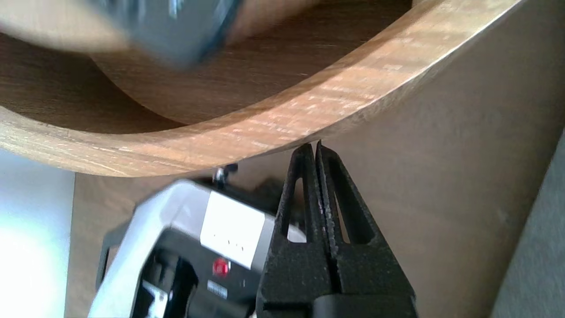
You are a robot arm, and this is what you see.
Determine whether the spot at pixel (x=478, y=289) is located at a distance greater than 0.39 m from the camera.
(a) No
(b) Yes
(b) Yes
Determine whether the spot at pixel (x=463, y=222) is located at a distance greater than 1 m from the camera.
(a) No
(b) Yes
(a) No
Determine whether the spot at pixel (x=169, y=193) is located at a distance greater than 0.8 m from the camera.
(a) Yes
(b) No
(b) No
Determine whether the spot at pixel (x=107, y=215) is located at a distance greater than 2 m from the camera.
(a) Yes
(b) No
(b) No
